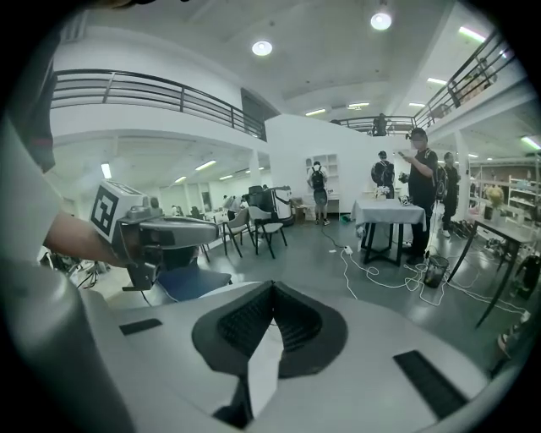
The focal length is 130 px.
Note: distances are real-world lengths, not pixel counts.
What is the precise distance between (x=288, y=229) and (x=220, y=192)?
536.9cm

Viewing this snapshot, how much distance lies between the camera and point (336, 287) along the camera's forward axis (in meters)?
1.31

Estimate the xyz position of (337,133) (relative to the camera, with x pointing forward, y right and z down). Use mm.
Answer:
(3540, 2164, -2755)

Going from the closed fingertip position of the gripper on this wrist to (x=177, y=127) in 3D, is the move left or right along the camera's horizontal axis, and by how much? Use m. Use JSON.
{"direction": "left", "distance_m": 2.060}

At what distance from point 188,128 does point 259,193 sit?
2.30 metres

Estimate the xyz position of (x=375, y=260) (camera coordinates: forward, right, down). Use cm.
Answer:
(153.9, 153.3, 66.5)

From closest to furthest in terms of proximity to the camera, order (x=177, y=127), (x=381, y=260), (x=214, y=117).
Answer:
(x=381, y=260) < (x=177, y=127) < (x=214, y=117)

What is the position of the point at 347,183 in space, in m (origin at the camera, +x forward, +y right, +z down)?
(3.751, 2.453, -1.049)

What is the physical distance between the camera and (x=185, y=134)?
225.6 centimetres

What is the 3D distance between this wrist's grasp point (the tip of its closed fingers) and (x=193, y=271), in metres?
1.38

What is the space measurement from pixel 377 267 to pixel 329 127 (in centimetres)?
432.5

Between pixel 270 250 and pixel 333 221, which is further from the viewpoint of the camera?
pixel 333 221

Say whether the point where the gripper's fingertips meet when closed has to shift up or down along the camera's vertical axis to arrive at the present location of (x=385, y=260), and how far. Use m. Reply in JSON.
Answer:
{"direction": "down", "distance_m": 0.613}

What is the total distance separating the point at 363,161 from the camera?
3.46m

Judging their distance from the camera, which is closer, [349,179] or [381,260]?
[381,260]

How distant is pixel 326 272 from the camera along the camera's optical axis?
5.241 feet

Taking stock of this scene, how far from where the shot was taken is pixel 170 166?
395.0cm

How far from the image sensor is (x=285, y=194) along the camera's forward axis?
386.6 centimetres

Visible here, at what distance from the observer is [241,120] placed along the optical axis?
3.91 meters

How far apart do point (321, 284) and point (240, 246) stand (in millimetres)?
2060

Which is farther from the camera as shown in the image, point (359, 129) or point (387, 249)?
point (359, 129)

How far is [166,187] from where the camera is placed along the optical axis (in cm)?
533.6

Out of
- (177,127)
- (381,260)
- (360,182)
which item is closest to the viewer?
(381,260)

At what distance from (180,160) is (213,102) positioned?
2.26 m

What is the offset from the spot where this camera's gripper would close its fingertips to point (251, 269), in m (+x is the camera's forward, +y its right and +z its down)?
(1.894, -0.338, 0.824)

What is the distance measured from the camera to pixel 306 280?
1.54m

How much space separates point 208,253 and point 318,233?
2664 mm
